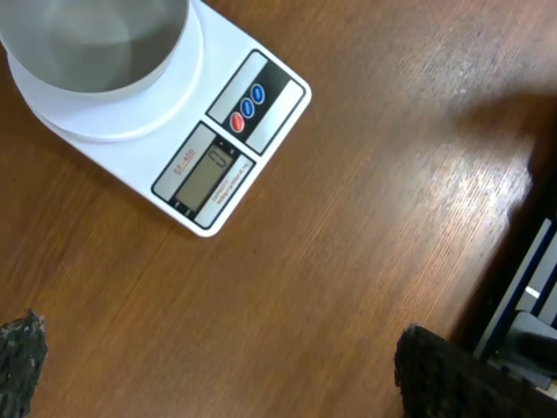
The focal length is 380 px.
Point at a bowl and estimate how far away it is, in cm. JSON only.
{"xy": [92, 47], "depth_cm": 27.2}
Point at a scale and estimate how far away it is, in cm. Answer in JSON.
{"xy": [226, 151], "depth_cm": 29.9}
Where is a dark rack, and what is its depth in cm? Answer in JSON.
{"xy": [551, 267], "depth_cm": 30.8}
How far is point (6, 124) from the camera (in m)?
0.307
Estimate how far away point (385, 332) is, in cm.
31.8
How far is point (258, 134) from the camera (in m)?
0.303
